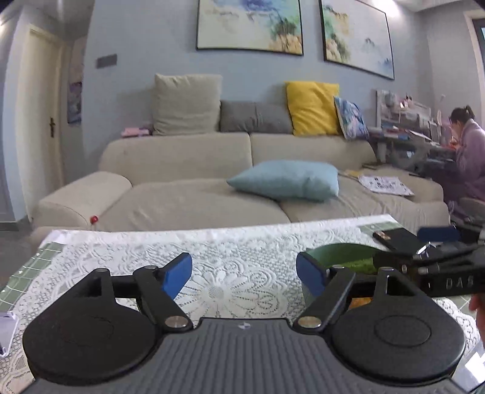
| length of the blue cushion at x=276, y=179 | 0.436 metres |
